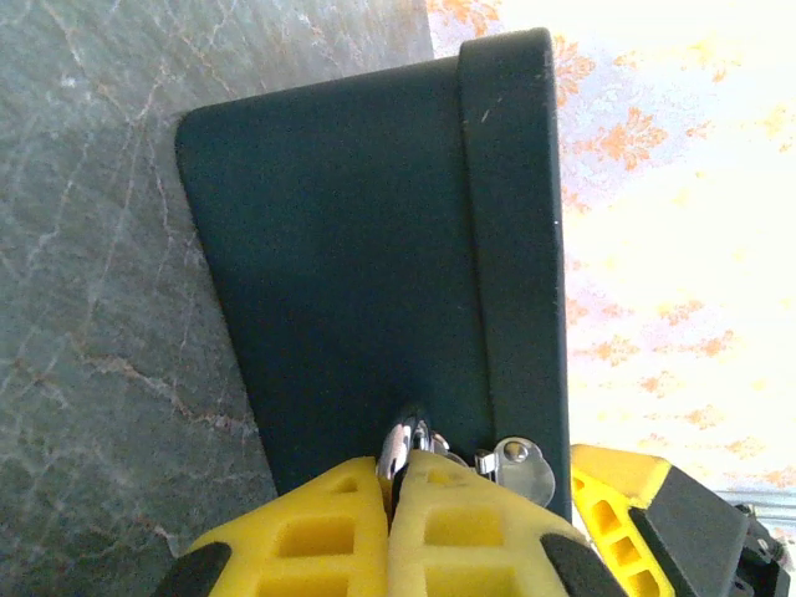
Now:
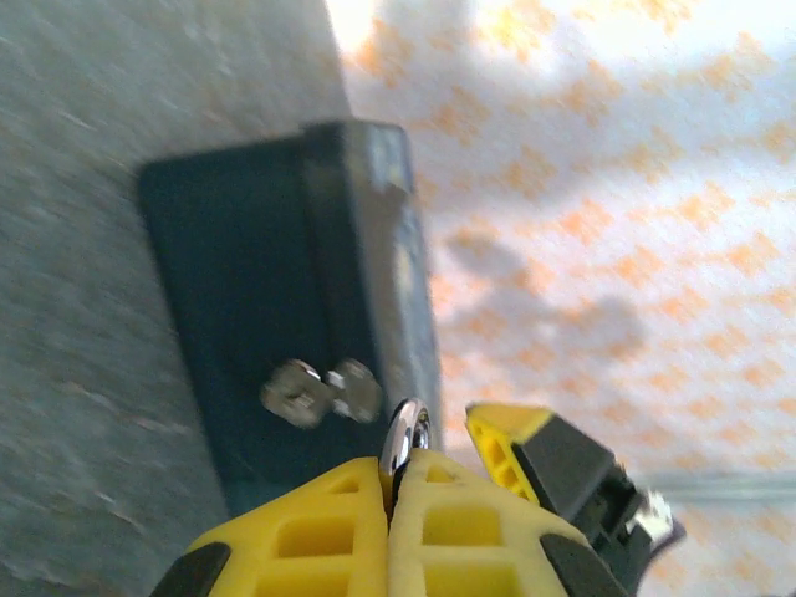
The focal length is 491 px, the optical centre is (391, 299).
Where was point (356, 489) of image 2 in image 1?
on the gripper
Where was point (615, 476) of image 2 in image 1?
moved
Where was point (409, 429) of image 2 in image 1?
on the gripper
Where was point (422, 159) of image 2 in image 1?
hidden
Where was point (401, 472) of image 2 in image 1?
on the gripper
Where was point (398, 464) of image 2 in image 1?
on the gripper
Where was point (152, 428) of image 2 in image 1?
[223, 425]
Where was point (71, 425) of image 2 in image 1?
[118, 423]
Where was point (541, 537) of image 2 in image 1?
on the gripper
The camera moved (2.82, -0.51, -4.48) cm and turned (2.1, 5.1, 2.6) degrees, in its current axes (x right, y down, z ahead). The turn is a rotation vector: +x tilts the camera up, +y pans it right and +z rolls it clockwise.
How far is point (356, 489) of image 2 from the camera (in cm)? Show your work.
In image 1: it moves with the camera, so can't triangulate
Depth by eye ≈ 7.9 cm
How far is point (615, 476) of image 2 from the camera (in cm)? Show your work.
In image 1: it moved, so can't triangulate
Depth by eye ≈ 22.5 cm
